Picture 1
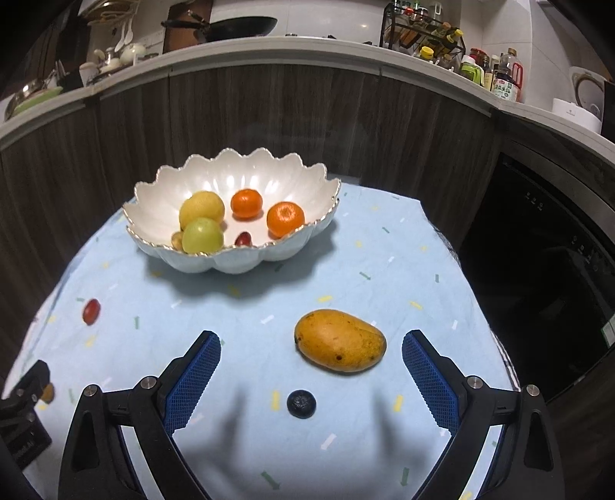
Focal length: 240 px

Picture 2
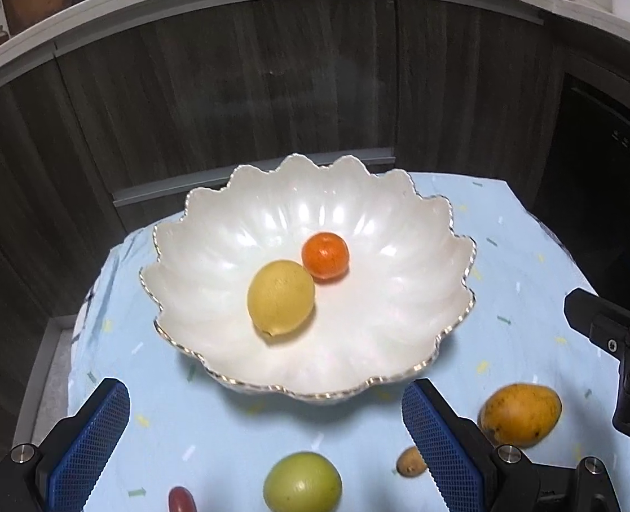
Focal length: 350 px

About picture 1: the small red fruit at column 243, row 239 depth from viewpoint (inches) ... 10.4
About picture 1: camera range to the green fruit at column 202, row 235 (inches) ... 8.9
